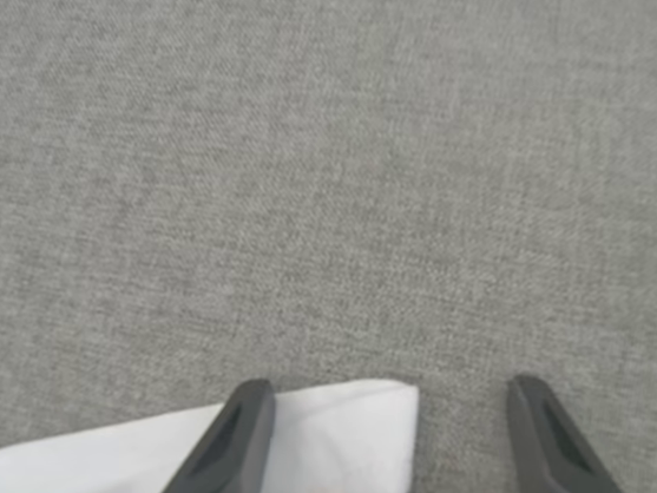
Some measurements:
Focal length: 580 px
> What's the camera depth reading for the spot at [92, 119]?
5in
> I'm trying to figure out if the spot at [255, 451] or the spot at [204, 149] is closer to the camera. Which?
the spot at [255, 451]
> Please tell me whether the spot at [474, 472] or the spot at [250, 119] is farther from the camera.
the spot at [250, 119]
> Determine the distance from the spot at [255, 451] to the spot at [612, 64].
4in
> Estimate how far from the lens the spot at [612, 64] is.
4in
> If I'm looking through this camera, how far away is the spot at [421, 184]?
4in
